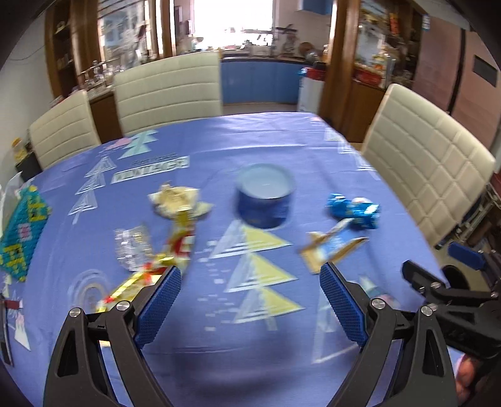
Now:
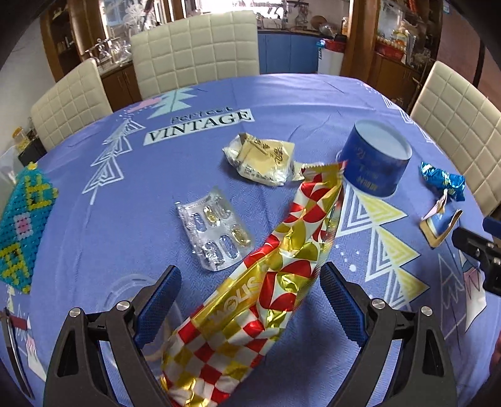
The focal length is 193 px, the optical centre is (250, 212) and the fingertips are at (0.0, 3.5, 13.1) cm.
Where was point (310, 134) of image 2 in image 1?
[223, 178]
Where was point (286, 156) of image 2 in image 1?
[189, 199]
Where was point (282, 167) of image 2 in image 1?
[186, 207]
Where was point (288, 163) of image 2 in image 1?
[193, 204]
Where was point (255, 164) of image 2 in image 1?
[167, 206]
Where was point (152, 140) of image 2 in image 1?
[117, 180]
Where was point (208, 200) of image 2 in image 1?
[139, 229]
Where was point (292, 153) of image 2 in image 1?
[196, 196]
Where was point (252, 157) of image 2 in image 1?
[167, 200]
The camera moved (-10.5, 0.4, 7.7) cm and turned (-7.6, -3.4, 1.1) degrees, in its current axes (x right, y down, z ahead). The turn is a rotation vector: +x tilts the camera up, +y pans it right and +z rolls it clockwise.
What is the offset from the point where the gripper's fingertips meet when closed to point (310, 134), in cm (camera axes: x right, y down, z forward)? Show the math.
Same point in image 1: (223, 178)
Lens distortion: too large to triangulate
Depth ~ 23.1 cm
Right of the camera ~ 8.0 cm
Down from the camera ~ -10.3 cm
From the fingertips = (right, down, depth) - fingertips = (8.0, -10.3, 23.1) - (0.0, 3.5, 13.1) = (8.0, -13.8, 10.0) cm
If I closed now, would that point be between the fingertips? no
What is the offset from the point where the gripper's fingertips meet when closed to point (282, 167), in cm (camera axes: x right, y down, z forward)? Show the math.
Same point in image 1: (186, 207)
Lens distortion: small
With the camera's turn undone = (186, 207) rotated by (7.6, 3.4, -1.1) degrees = (197, 183)
Parallax in x = 197 - 282 = -85 px
Pixels from centre = 197 - 250 = -53 px
Depth = (focal length * move right - pixels from centre * move ahead) / parallax = (193 * (-10.5) - (-53) * 7.7) / (-85) = (-2026.5 - (-408.1)) / (-85) = -1618.4 / (-85) = 19.0 cm
Right of the camera ~ 3.3 cm
Down from the camera ~ -4.7 cm
From the fingertips = (right, down, depth) - fingertips = (3.3, -4.7, 19.0) - (0.0, 3.5, 13.1) = (3.3, -8.2, 5.9) cm
If I closed now, would that point be between the fingertips? no
